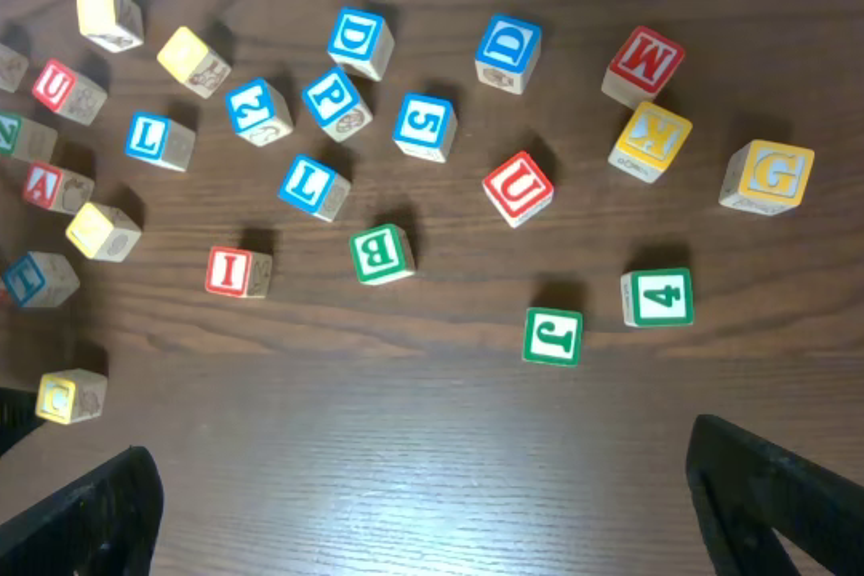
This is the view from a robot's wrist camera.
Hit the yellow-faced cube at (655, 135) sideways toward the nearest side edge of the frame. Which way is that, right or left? right
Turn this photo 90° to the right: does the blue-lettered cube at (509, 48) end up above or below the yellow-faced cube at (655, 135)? above
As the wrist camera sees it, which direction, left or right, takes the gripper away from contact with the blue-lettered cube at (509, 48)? left
